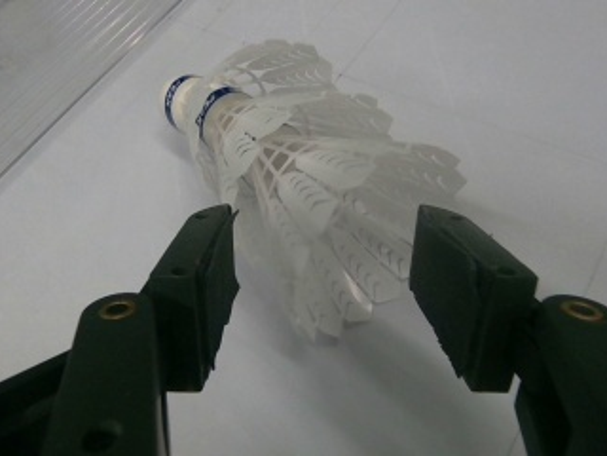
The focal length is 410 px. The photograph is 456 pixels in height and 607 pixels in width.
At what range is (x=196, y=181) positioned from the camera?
0.178 meters

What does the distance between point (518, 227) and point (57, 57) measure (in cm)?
26.0

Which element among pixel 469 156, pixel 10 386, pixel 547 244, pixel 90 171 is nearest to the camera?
pixel 10 386

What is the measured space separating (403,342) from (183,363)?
81 millimetres

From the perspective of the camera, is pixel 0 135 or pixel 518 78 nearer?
pixel 518 78

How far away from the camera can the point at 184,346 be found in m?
0.071

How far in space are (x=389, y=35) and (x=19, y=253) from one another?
0.645 ft

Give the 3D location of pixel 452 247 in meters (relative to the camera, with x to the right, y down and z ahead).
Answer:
(0.030, 0.004, 0.083)

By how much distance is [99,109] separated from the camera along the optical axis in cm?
21.3

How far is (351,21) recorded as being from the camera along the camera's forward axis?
0.206 meters

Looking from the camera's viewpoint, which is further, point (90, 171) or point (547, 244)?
point (90, 171)

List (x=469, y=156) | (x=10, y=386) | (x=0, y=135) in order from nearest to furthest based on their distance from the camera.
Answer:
(x=10, y=386) → (x=469, y=156) → (x=0, y=135)

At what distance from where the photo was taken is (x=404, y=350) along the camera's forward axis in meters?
0.131

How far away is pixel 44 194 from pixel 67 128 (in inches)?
1.61

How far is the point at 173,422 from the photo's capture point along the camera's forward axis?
0.438 ft

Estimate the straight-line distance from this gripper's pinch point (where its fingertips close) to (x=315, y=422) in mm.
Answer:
55

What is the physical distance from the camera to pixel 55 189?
0.192 metres

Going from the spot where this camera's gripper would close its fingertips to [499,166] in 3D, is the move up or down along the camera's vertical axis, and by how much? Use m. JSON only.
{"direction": "up", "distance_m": 0.029}

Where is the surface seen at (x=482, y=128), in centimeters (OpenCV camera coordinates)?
(7.0, -3.9, 16.3)

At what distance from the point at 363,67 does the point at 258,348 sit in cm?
13.2

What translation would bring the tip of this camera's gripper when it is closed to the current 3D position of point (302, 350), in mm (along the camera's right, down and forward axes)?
(-6, 34, 24)

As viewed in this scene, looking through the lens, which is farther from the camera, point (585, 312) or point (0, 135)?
point (0, 135)

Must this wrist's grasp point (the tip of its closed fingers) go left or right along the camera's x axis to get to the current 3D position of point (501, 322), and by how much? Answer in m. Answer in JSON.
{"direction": "right", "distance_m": 0.029}

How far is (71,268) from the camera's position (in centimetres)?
17.0

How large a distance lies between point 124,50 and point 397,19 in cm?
15.1

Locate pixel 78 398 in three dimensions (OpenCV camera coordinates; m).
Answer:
(-0.029, 0.022, 0.051)

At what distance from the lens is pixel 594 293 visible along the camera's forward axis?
0.420 ft
